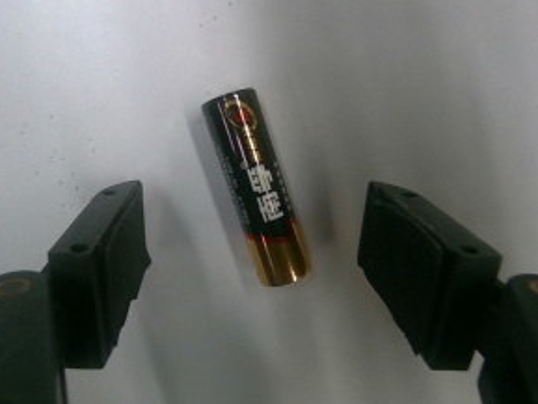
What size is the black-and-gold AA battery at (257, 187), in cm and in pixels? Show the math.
Physical size ≈ 4.8 cm
Edges: (227, 96), (289, 281)
Size in pixels = sqrt((289 - 227)^2 + (281 - 96)^2) = 195 px
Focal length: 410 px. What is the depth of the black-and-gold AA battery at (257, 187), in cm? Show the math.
Depth = focal length * physical size / size in pixels = 410 * 4.8 / 195 = 10.1 cm
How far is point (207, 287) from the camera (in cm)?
11.4
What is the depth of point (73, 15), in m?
0.10
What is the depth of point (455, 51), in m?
0.11
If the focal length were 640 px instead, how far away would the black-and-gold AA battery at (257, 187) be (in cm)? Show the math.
Depth = focal length * physical size / size in pixels = 640 * 4.8 / 195 = 15.8 cm
